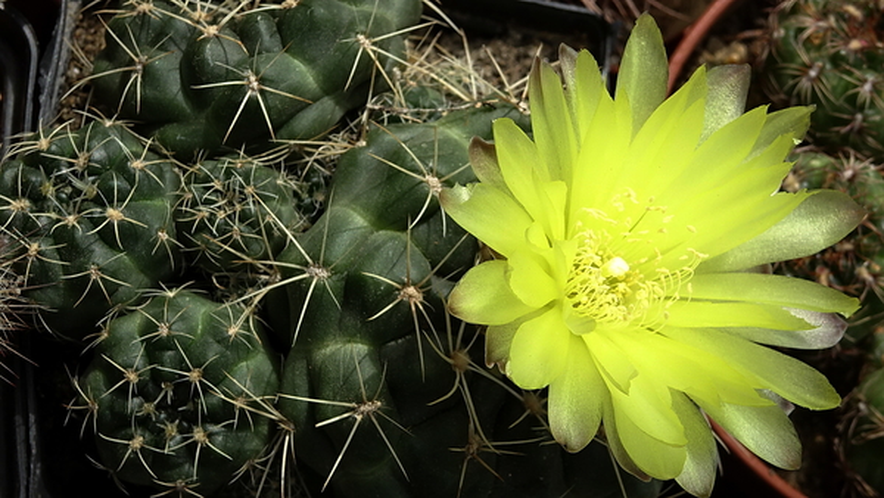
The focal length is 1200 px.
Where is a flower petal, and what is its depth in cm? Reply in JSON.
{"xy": [763, 366], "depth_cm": 13.1}
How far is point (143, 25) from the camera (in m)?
0.169
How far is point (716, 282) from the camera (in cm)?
13.8
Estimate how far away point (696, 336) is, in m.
0.133
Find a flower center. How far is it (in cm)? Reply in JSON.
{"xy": [609, 285], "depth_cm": 14.0}
